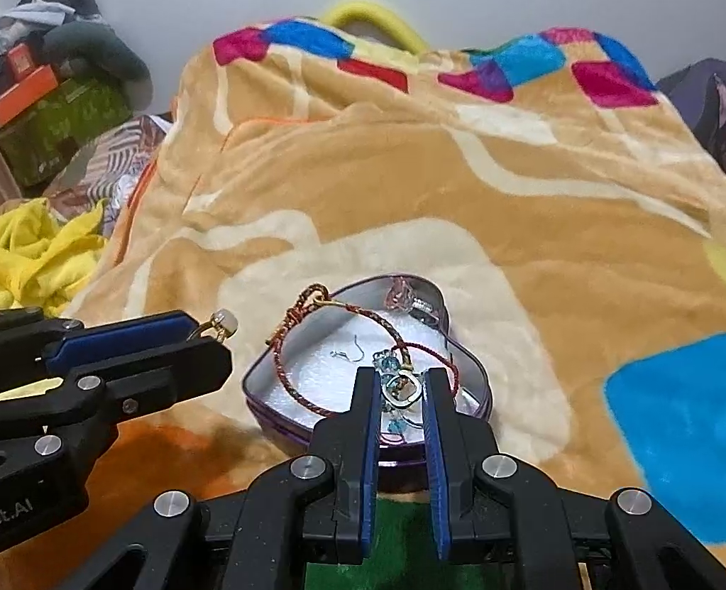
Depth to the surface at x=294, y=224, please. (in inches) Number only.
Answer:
11.4
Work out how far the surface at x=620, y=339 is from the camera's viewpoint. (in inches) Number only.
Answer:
7.2
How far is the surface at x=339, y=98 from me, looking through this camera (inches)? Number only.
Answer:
19.9
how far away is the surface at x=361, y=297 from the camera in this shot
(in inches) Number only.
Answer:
8.6
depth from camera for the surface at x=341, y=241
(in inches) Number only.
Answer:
10.8
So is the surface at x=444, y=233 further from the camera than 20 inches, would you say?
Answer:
no
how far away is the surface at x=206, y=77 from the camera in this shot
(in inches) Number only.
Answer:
22.6
